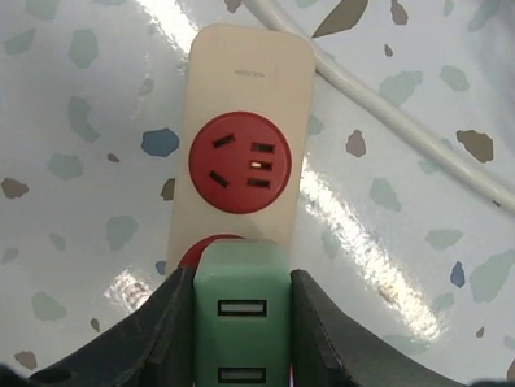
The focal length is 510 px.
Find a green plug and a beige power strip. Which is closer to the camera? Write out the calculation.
Green plug: at (241, 281), depth ≈ 13.0 cm
Beige power strip: at (256, 70), depth ≈ 18.1 cm
Comparison: 13.0 < 18.1
Closer: green plug
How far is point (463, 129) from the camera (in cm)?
21.5
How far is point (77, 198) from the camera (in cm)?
21.2
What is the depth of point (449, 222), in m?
0.220
